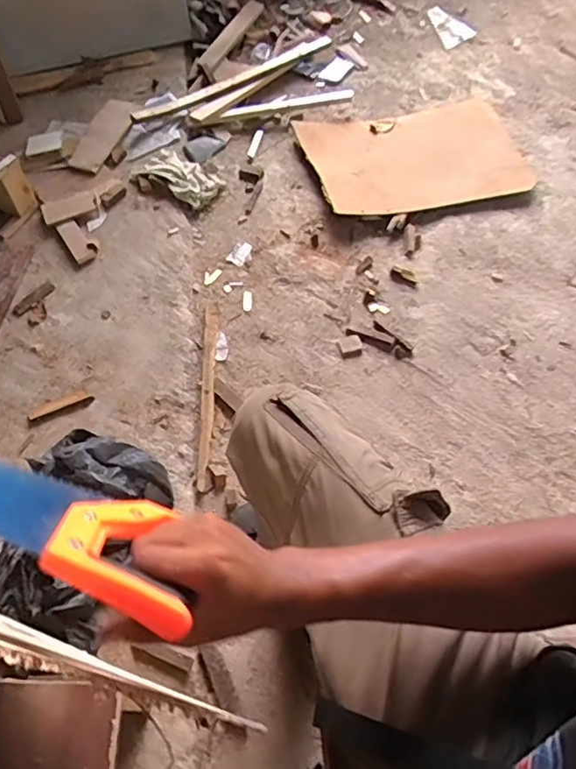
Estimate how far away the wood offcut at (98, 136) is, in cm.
159.2
